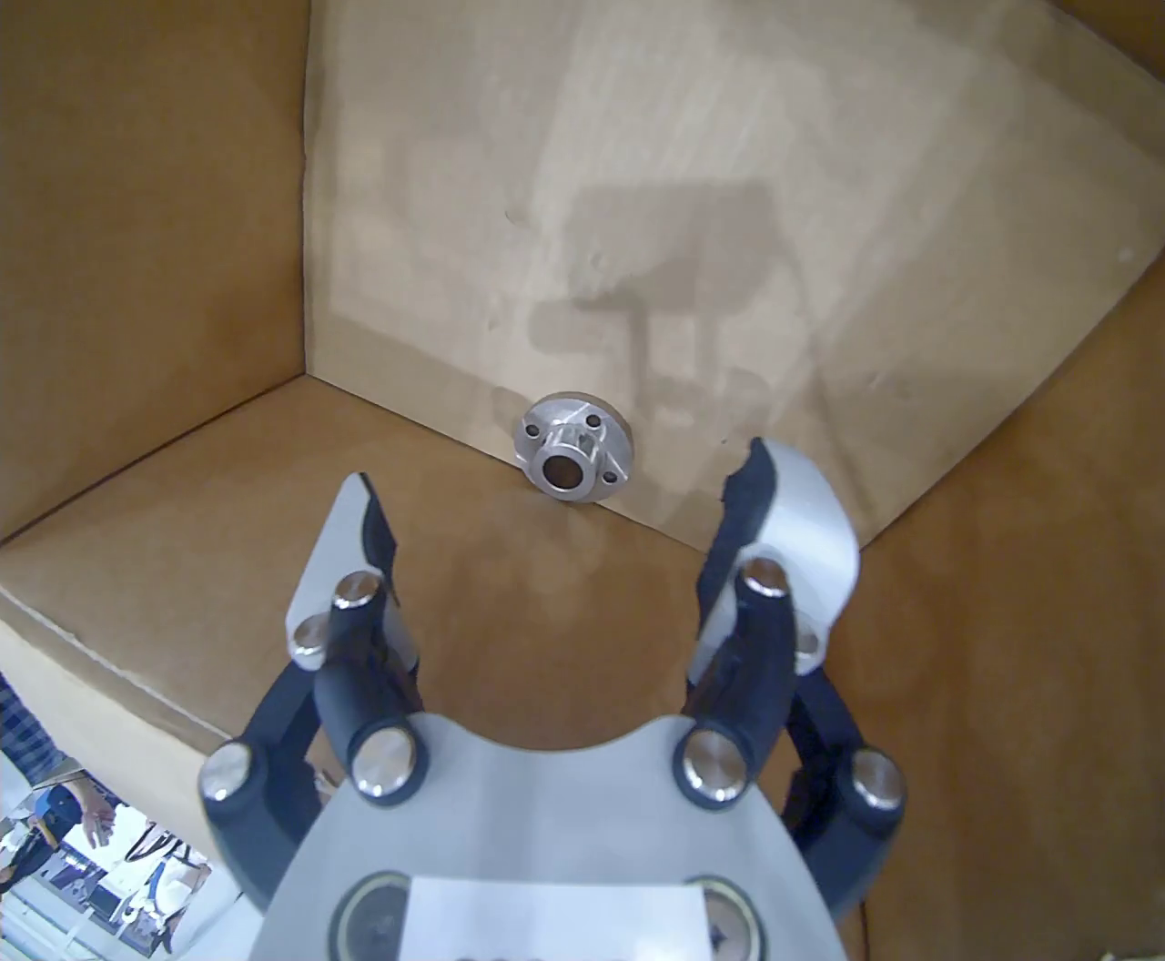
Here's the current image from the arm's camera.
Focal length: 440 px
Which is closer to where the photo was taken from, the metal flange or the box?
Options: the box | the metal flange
the box
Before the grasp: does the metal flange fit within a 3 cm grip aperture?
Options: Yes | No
No
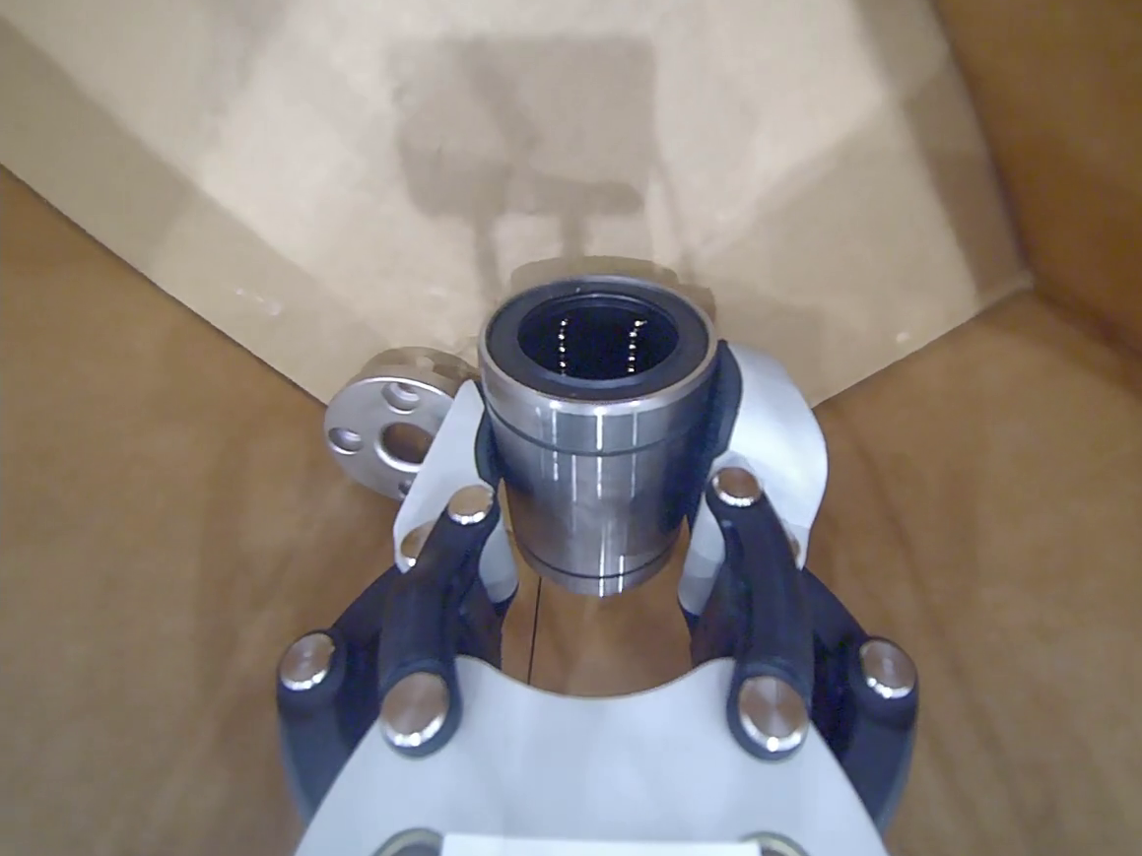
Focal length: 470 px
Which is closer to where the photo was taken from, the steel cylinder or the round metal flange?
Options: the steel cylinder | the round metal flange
the steel cylinder
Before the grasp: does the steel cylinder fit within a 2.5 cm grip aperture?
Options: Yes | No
No
